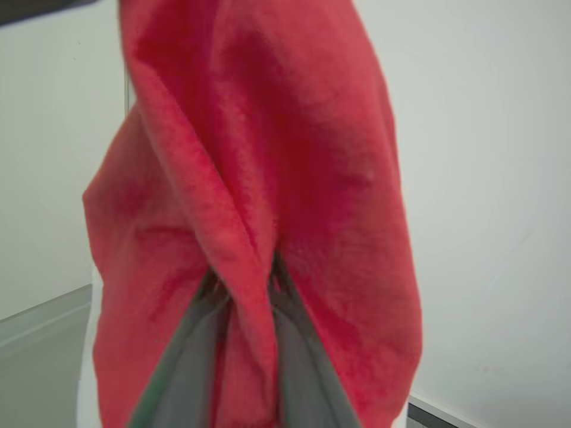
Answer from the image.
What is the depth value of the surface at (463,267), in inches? Approximately 22.8 inches
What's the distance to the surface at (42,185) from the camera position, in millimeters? Approximately 588 millimeters
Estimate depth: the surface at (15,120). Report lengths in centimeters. Approximately 51.9 centimeters
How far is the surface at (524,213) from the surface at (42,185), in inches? Approximately 37.4 inches
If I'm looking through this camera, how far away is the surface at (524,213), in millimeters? Approximately 519 millimeters
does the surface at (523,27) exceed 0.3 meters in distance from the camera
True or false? True
